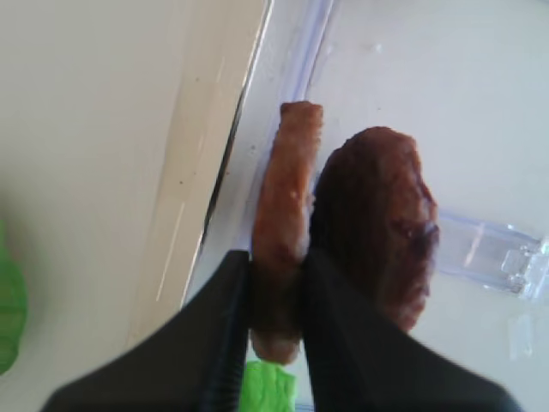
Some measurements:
So how far away from us is the point at (3, 189) in this picture, in cm? Round it.
18 cm
Depth to the point at (56, 312), please. [cm] Round it.
20 cm
What's the 3D distance the point at (224, 398) to the point at (154, 247), in cm? Round it.
14 cm
The point at (238, 263) closer than 7.4 cm to the lens? Write 1 for yes and 0 for no.
0
Report the depth value at the point at (154, 247). [cm] Round it.
20 cm
Which is further into the scene, the point at (224, 398) or the point at (281, 160)?
the point at (281, 160)
